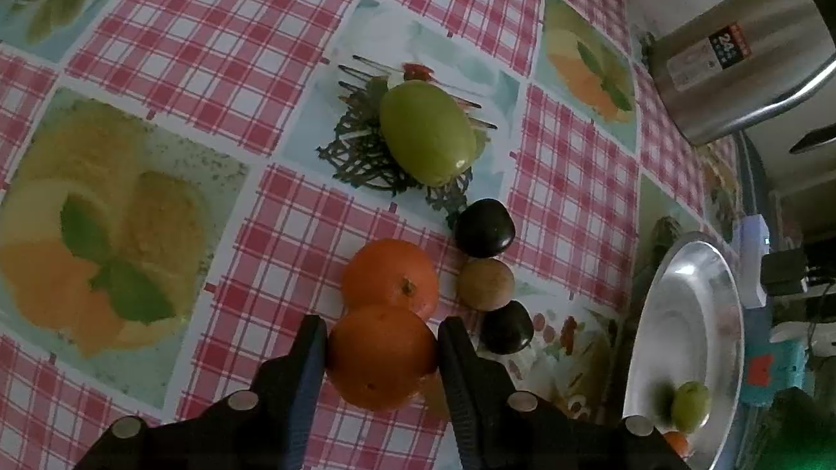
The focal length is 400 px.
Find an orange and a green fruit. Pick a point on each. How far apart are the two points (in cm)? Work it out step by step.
Orange: pixel (383, 351), depth ≈ 10.6 cm
Green fruit: pixel (429, 135), depth ≈ 16.4 cm
Difference in the image plane ≈ 7.5 cm
Depth difference = 16.4 - 10.6 = 5.8 cm
Distance = √(difference in the image plane² + depth difference²) = √(7.5² + 5.8²) = 9.5 cm
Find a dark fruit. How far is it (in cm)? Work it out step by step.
Location: (483, 231)
Edges: (456, 243), (510, 216)
Apparent size = √((510 - 456)² + (243 - 216)²) = 60 px
Real size ≈ 2.9 cm
Depth = focal length × real size / apparent size = 400 × 2.9 / 60 = 19.3 cm
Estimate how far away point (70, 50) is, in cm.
14.3
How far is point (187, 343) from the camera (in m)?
0.14
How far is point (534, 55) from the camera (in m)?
0.24
